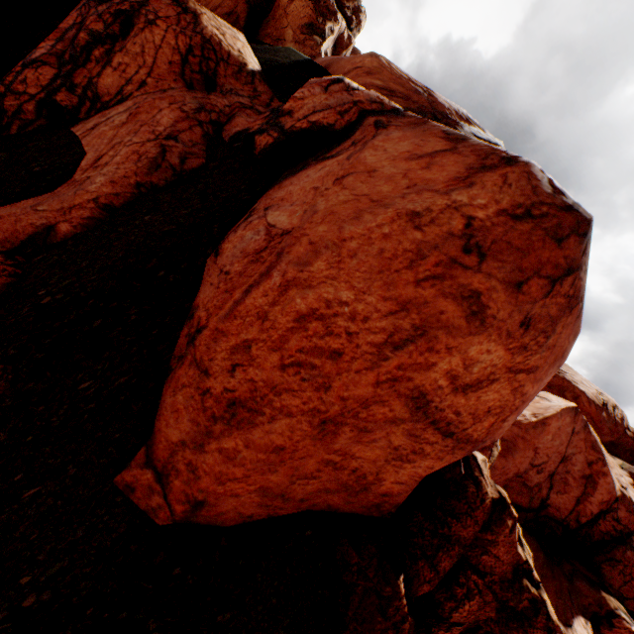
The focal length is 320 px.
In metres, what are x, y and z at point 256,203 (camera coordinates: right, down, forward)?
(-0.92, -1.71, 4.77)

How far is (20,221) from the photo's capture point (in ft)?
15.1

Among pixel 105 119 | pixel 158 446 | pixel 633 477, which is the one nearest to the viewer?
pixel 158 446

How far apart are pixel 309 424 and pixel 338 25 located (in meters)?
21.3

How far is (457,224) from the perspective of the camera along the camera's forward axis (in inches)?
107

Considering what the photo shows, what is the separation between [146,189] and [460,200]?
4.55 meters

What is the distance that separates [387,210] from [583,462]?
38.5 metres

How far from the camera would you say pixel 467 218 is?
271 cm

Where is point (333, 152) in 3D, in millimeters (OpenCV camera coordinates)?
(239, -2417, 4645)

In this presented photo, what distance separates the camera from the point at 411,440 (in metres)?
3.19

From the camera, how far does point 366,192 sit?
330 cm

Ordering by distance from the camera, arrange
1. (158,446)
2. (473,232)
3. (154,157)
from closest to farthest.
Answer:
(473,232)
(158,446)
(154,157)

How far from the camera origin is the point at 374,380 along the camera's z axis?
2.73 m

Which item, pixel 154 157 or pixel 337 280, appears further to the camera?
pixel 154 157

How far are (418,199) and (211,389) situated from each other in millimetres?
2694

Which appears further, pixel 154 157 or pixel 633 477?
pixel 633 477

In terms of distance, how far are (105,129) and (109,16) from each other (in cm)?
266

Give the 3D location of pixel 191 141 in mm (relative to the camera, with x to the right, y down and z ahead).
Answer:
(-2157, -3027, 5457)

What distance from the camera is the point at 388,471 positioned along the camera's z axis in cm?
335

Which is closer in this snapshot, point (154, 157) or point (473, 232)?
point (473, 232)

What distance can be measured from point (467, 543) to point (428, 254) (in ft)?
11.5

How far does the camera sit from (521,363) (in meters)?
3.06

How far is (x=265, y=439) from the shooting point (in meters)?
2.91
